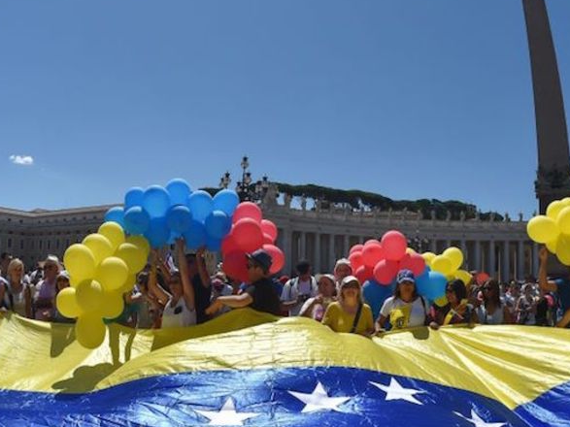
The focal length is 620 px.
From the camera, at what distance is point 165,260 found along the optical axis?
20.2 feet

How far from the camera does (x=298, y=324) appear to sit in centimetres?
406

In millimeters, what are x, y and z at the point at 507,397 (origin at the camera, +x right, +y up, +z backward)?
(1446, -1201, -3833)

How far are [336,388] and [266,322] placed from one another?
1222 mm

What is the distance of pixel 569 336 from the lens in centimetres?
442

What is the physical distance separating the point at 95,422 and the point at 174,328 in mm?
1959

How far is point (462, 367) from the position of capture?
4.08 m

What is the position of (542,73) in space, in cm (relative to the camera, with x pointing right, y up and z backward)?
(808, 441, -1891)

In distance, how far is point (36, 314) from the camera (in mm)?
7252

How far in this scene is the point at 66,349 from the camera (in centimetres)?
520

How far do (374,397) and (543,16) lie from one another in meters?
19.3

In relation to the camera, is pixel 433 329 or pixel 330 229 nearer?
pixel 433 329

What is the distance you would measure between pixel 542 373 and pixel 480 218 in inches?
3033

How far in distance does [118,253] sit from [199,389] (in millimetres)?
2327

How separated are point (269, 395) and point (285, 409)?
0.17 meters

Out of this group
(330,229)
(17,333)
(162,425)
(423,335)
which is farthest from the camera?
(330,229)

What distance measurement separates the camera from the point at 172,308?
5.31 m

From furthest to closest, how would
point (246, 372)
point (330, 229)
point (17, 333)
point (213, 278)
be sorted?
point (330, 229) > point (213, 278) > point (17, 333) > point (246, 372)

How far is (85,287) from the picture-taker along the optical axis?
15.9 ft

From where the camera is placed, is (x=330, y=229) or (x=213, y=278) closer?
(x=213, y=278)

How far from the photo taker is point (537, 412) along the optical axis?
3.66 metres

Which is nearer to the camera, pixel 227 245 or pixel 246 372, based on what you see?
pixel 246 372

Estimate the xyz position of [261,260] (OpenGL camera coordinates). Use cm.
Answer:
(-18, -39, -511)
